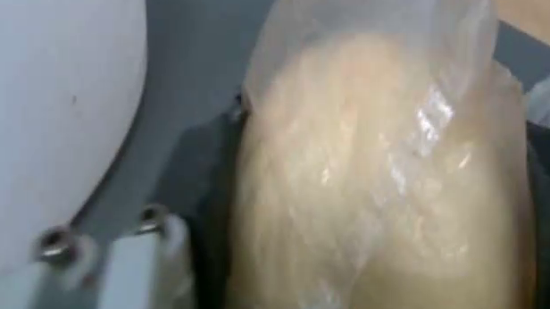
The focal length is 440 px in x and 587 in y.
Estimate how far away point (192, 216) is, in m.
0.085
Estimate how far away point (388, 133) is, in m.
0.089
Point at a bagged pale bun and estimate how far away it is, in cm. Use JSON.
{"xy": [381, 280], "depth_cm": 8.3}
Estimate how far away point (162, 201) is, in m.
0.089
